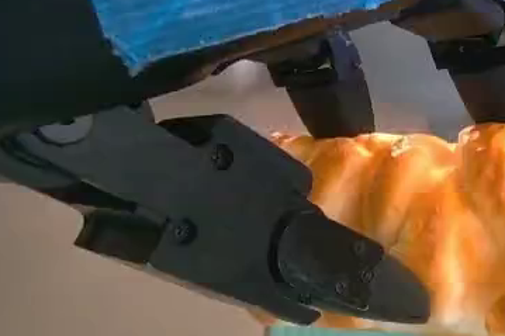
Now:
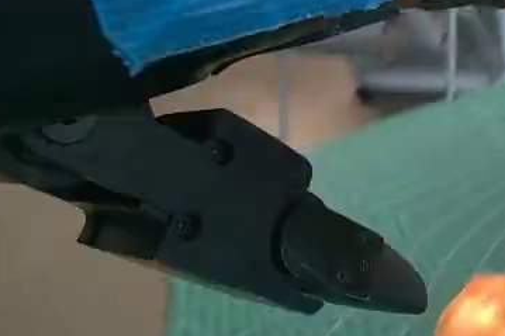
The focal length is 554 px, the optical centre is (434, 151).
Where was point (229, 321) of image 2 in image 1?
out of view
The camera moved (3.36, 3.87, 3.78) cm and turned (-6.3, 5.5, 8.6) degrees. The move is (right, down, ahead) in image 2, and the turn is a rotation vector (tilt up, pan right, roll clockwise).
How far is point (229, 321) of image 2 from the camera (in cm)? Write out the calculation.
In image 1: out of view, so can't triangulate
Estimated depth ≈ 33.2 cm
